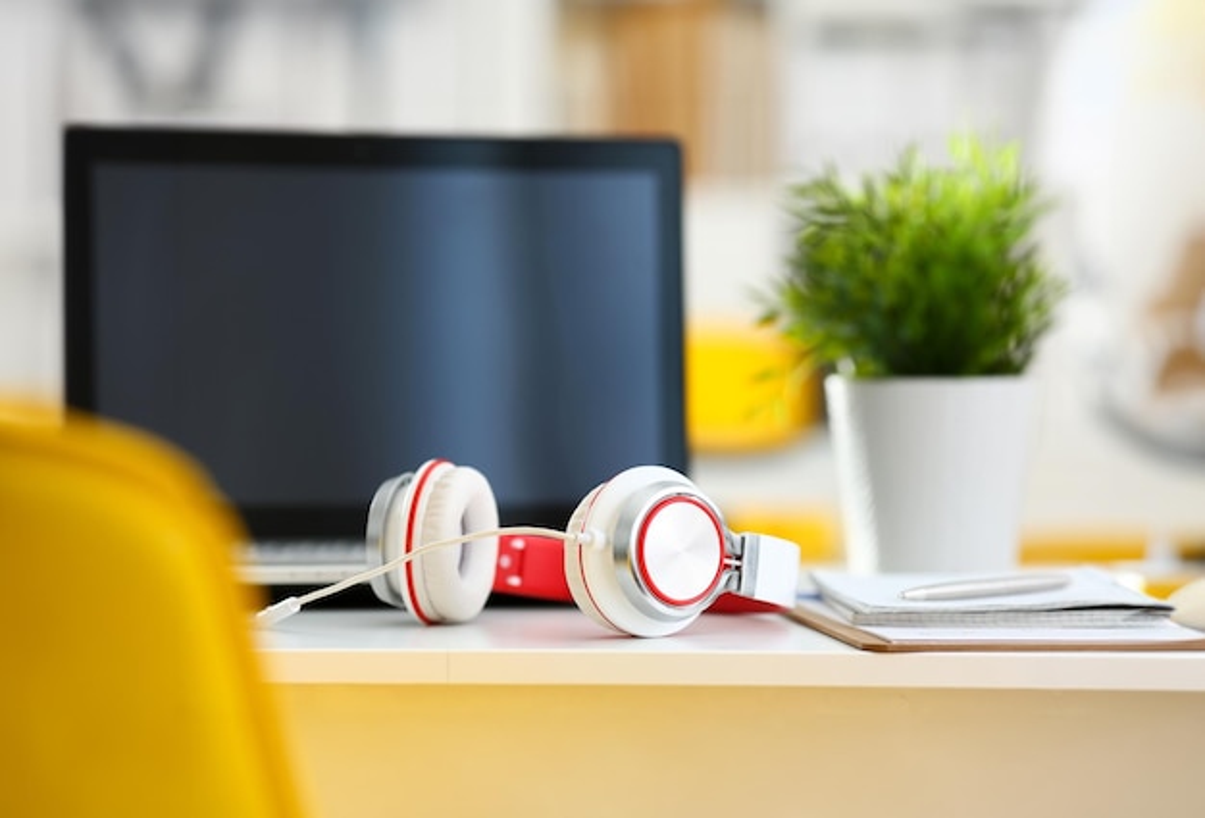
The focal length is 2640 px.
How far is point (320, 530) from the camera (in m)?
1.536
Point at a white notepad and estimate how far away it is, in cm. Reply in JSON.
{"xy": [990, 611], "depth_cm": 125.7}
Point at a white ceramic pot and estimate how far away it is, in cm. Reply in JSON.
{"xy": [930, 470], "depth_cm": 152.3}
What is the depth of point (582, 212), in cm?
156.4
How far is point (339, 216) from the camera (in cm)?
156.3
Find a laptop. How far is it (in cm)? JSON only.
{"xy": [376, 316], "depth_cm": 155.6}
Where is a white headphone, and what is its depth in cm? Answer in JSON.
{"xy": [607, 549], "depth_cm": 123.1}
